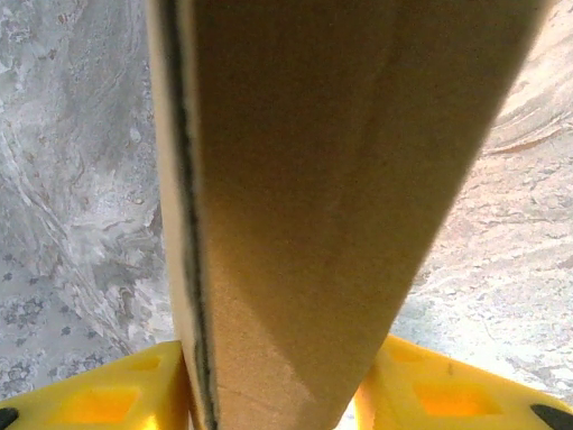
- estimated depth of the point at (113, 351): 56 cm
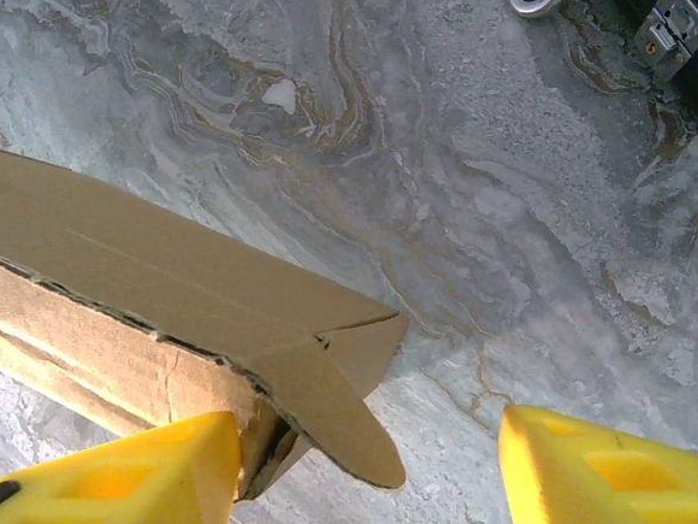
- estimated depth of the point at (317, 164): 25 cm
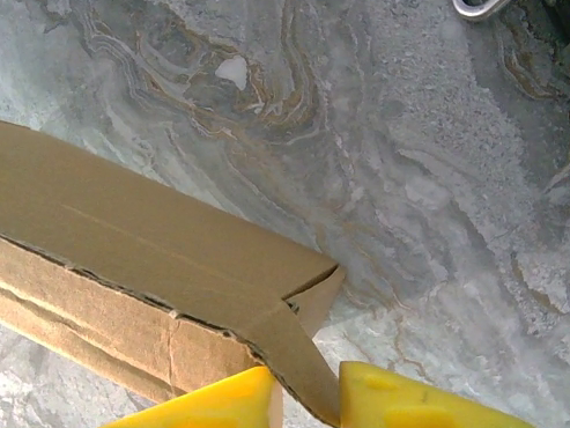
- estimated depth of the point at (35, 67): 30 cm
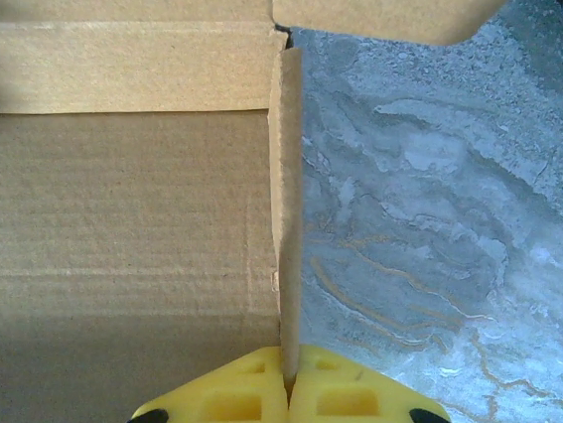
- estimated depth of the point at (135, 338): 12 cm
